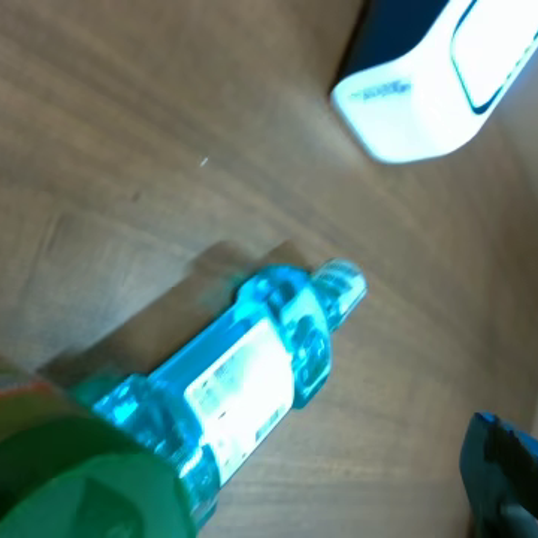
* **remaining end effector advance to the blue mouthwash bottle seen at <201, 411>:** 0.083 m
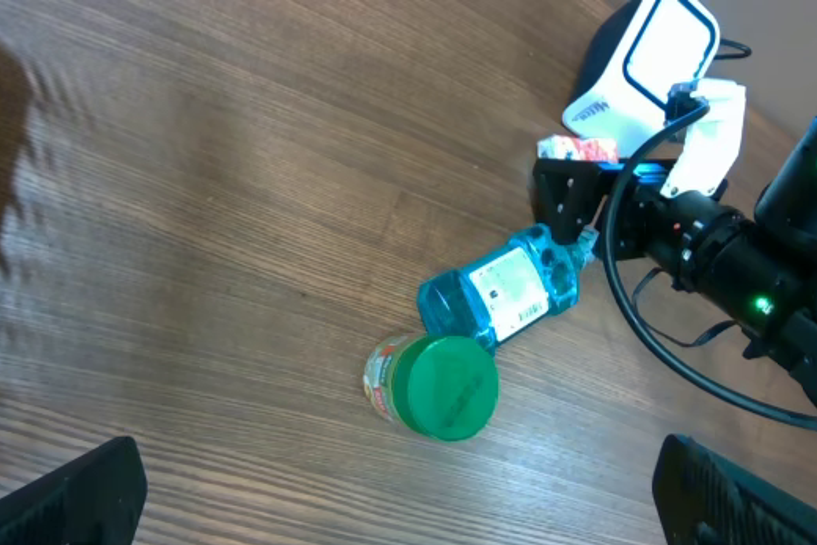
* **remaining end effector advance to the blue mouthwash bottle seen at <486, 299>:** 0.273 m
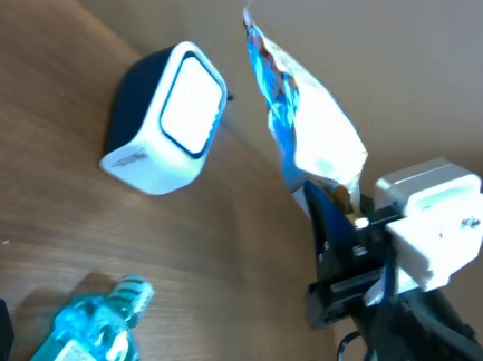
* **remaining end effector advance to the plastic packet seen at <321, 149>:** 0.103 m
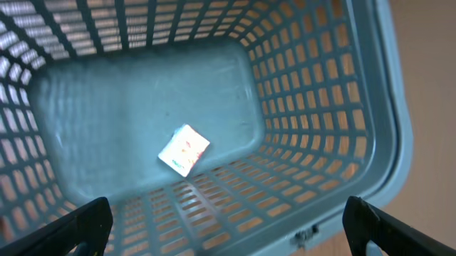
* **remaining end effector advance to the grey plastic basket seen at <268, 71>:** 0.343 m
